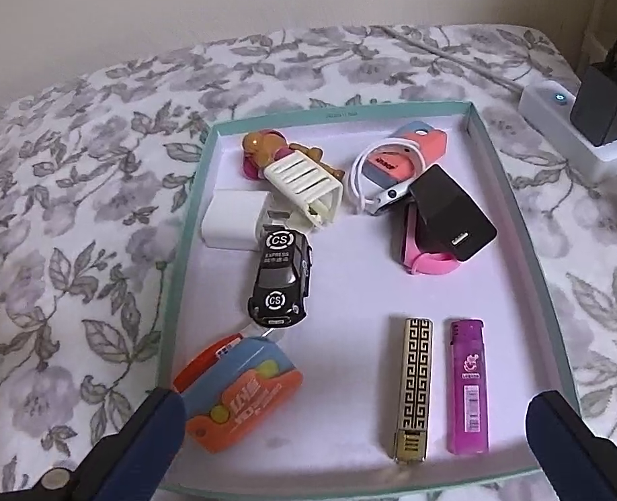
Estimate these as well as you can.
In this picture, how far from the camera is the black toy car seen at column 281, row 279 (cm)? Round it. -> 24 cm
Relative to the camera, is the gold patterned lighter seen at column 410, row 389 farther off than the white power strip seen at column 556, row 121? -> No
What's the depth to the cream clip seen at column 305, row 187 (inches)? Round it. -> 10 in
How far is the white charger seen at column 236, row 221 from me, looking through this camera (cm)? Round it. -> 28 cm
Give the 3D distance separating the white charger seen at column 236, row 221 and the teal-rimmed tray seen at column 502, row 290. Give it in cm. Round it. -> 18 cm
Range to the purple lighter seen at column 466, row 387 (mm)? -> 206 mm
